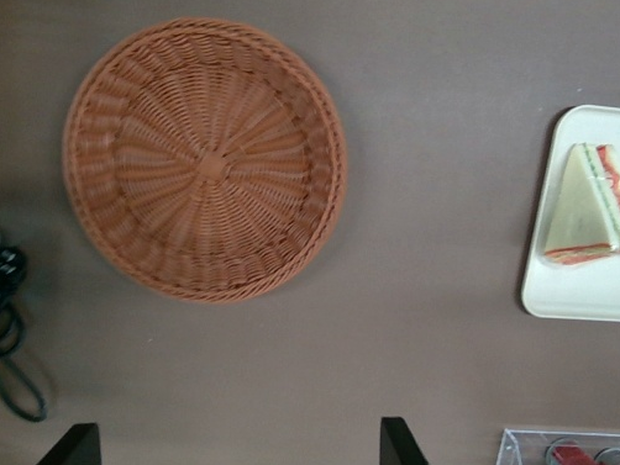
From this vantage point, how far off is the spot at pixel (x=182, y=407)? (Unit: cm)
61.8 centimeters

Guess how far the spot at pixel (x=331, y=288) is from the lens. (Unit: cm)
59.7 centimeters

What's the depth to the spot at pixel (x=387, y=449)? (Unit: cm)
14.8 centimeters

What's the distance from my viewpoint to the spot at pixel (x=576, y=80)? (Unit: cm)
56.4 centimeters

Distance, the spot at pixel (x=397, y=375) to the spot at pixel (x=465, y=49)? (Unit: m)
0.409 meters

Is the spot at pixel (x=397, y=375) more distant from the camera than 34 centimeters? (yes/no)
yes

